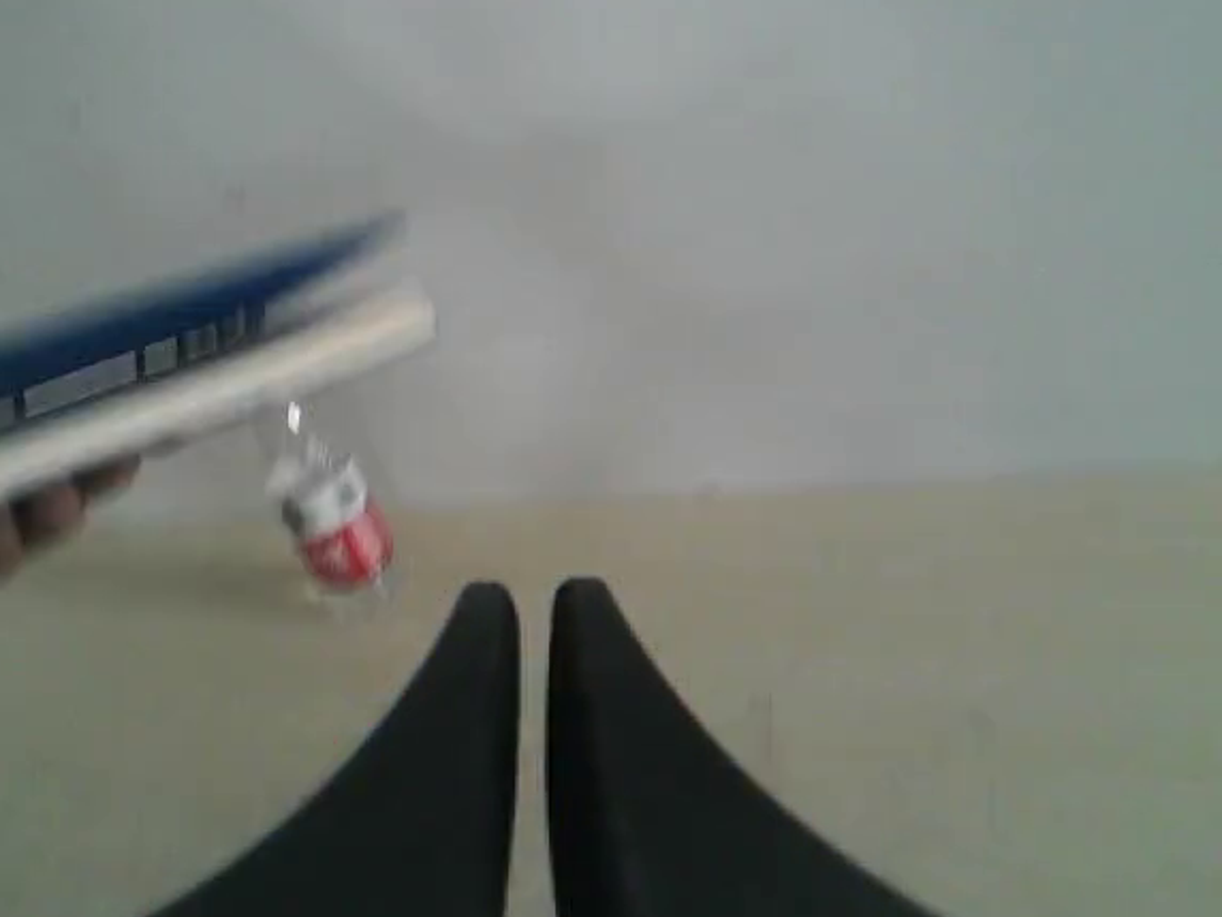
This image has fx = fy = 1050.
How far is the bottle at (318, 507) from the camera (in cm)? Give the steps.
Physical size ≈ 6.5 cm
Endpoints: (285, 522), (367, 487)
Apparent size = √((367 − 285)² + (522 − 487)²) = 89 px
Distance = focal length × physical size / apparent size = 1050 × 6.5 / 89 = 76.7 cm
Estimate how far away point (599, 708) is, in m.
0.087
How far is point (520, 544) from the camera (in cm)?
82.3
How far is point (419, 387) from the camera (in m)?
0.825
